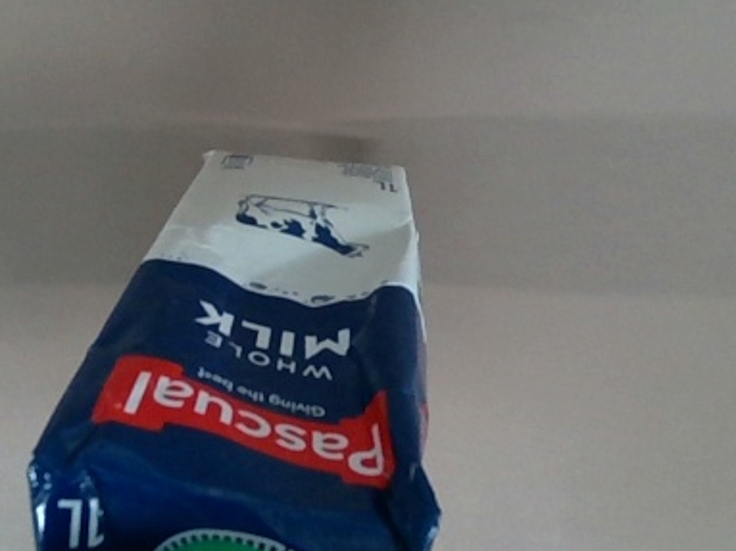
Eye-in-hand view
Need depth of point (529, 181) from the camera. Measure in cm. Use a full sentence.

The estimated depth of point (529, 181) from the camera is 31.8 centimeters.

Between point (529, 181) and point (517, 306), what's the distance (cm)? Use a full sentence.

The actual distance between point (529, 181) and point (517, 306) is close to 6.3 centimeters.

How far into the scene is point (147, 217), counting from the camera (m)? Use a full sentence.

Looking through the camera, point (147, 217) is about 0.338 meters away.

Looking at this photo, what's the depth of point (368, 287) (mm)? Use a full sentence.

In camera coordinates, point (368, 287) has a depth of 195 millimeters.

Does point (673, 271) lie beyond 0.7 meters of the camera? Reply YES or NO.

NO

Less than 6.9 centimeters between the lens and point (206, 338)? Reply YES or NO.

NO

